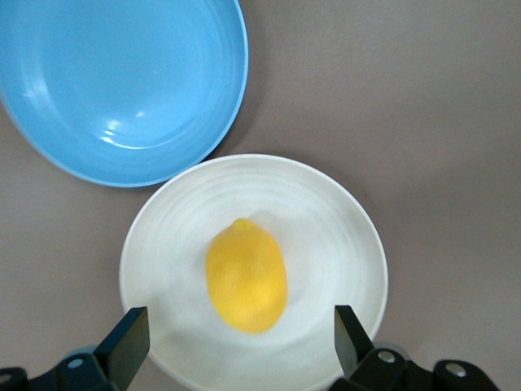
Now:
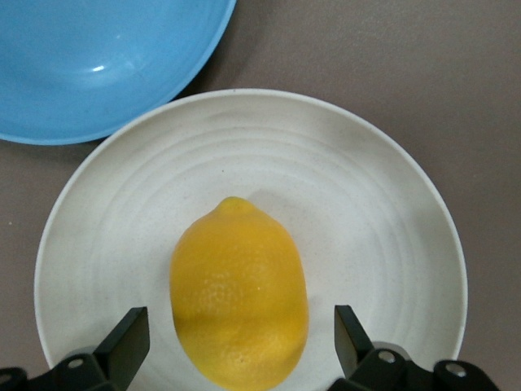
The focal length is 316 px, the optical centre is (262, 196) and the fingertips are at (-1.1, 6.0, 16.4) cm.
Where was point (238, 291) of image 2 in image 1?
[245, 276]
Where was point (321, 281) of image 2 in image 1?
[299, 267]
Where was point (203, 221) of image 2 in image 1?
[223, 233]
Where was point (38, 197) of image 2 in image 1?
[116, 216]
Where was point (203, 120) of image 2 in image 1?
[222, 169]
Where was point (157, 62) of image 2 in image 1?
[192, 129]
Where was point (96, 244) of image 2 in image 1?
[154, 246]
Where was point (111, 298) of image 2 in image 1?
[163, 278]
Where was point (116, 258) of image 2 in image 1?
[166, 254]
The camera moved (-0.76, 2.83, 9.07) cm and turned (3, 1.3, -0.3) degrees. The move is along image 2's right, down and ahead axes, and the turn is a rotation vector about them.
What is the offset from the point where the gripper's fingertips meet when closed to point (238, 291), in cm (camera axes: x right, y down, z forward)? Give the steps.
In image 1: (245, 276)
Lens distortion: small
Without the rotation = (245, 276) rotated by (-3, -1.3, 0.3) degrees = (237, 294)
Parallax in y = 294 − 291 = 3 px, too small to triangulate
Depth by eye ≈ 12.6 cm
Right of the camera = (x − centre x) × depth / focal length = (238 − 262) × 12.6 / 316 = -1.0 cm
Down from the camera = (y − centre y) × depth / focal length = (291 − 196) × 12.6 / 316 = 3.8 cm
Offset = (right, down, depth) − fingertips = (-1.0, 3.8, 12.6) − (-1.1, 6.0, 16.4) = (0.1, -2.2, -3.8) cm
Between the fingers? no
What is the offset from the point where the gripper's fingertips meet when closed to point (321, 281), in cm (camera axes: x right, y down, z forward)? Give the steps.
In image 1: (299, 267)
Lens distortion: small
Without the rotation = (299, 267) rotated by (-3, -1.3, 0.3) degrees = (292, 285)
Parallax in x = 292 − 321 = -29 px
Pixels from centre = 292 − 262 = 30 px
Depth = (focal length × move right − pixels from centre × move ahead) / parallax = (316 × (-0.76) − 30 × 9.07) / (-29) = (-240.16 − 272.1) / (-29) = -512.26 / (-29) = 17.7 cm
Right of the camera = (x − centre x) × depth / focal length = (321 − 262) × 17.7 / 316 = 3.3 cm
Down from the camera = (y − centre y) × depth / focal length = (281 − 196) × 17.7 / 316 = 4.8 cm
Offset = (right, down, depth) − fingertips = (3.3, 4.8, 17.7) − (-1.1, 6.0, 16.4) = (4.4, -1.2, 1.3) cm
Between the fingers? maybe
